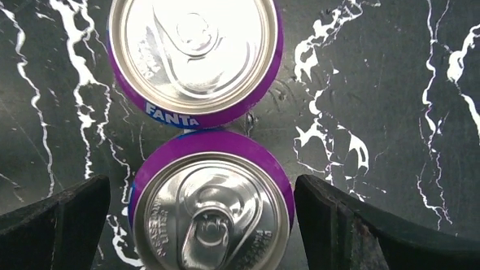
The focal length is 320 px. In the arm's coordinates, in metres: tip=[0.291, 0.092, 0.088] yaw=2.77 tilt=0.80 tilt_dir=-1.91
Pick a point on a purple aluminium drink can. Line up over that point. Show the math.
Purple aluminium drink can: pixel (195, 35)
Spot straight below the gripper: (202, 180)
Error right in the image ≈ 0.000 m
Error up in the image ≈ 0.056 m
Image right, in the arm's axes = (cos(yaw), sin(yaw)) = (cos(2.77), sin(2.77)) = (-0.932, 0.363)
Image up, in the arm's axes = (-sin(yaw), cos(yaw)) = (-0.363, -0.932)
Move = error right × image right + error up × image up = 0.000 × (-0.932, 0.363) + 0.056 × (-0.363, -0.932) = (-0.020, -0.052) m
New position = tip + move = (0.291, 0.092) + (-0.020, -0.052) = (0.271, 0.040) m
Distance to move = √((-0.020)² + (-0.052)²) = 0.056 m
Already lined up (within 0.02 m)? 0.056 ≥ 0.02, so no
